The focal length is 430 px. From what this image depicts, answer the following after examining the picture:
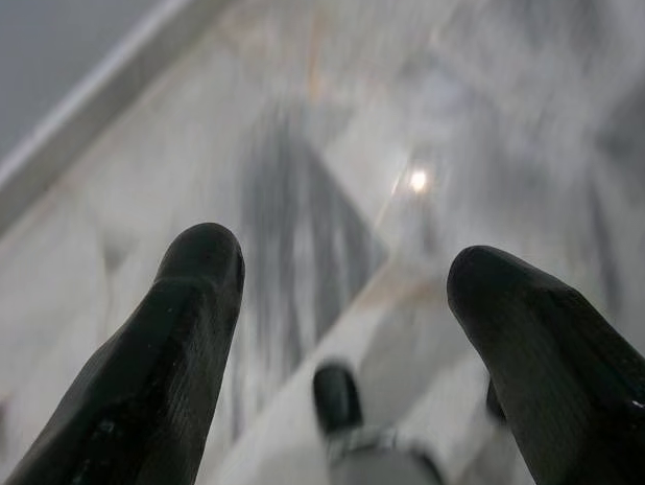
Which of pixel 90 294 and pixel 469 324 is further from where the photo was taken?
pixel 90 294

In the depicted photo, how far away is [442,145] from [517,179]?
134 millimetres

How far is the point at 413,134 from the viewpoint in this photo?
689 mm

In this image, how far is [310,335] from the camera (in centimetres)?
65.6

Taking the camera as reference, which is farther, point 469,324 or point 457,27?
point 457,27

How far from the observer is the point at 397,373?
2.121ft

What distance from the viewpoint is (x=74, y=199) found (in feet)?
2.22

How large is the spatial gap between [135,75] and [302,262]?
387 mm

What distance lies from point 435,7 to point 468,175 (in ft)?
0.97

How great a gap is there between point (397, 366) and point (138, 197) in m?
0.48

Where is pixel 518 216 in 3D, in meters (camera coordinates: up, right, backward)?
(0.041, 0.315, -0.676)

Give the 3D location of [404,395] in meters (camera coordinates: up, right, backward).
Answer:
(-0.232, 0.125, -0.641)

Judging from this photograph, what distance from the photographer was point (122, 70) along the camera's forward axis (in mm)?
630

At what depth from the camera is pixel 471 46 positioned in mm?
710

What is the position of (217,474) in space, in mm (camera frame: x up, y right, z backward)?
(-348, -157, -638)

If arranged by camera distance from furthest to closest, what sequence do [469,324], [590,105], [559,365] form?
[590,105] > [469,324] > [559,365]

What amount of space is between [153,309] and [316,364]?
60.9 centimetres

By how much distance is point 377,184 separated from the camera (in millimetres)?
680

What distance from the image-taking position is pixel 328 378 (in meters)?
0.64

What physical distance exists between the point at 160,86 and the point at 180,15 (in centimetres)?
11.5

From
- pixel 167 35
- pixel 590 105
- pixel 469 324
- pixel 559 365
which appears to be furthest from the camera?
pixel 590 105

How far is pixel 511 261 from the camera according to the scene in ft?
0.29

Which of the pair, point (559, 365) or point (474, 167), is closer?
point (559, 365)
